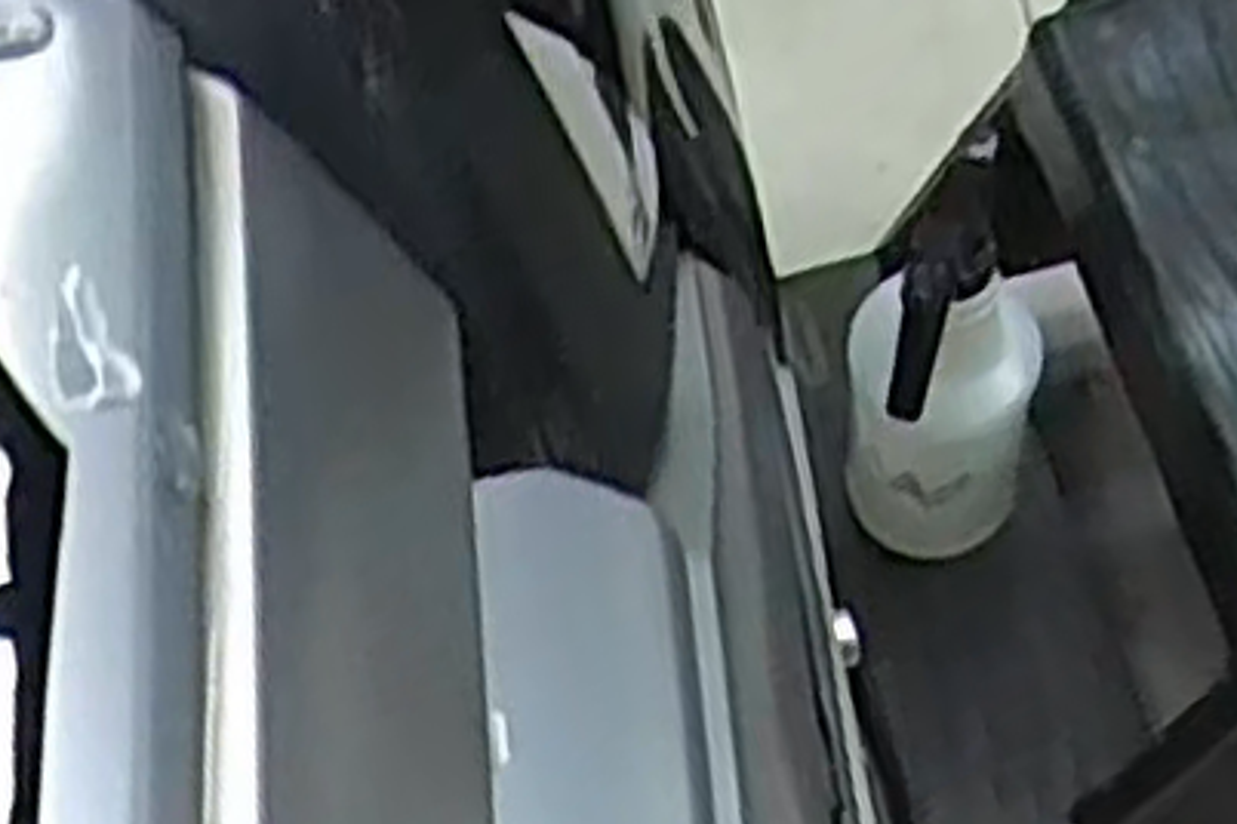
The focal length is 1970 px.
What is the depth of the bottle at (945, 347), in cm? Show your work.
Endpoints: (956, 156), (953, 559)
True span ≈ 17.1 cm
Apparent span = sqrt((956 - 953)^2 + (559 - 156)^2) = 403 px
Distance from the camera = focal length * true span / apparent span = 1970 * 17.1 / 403 = 83.6 cm
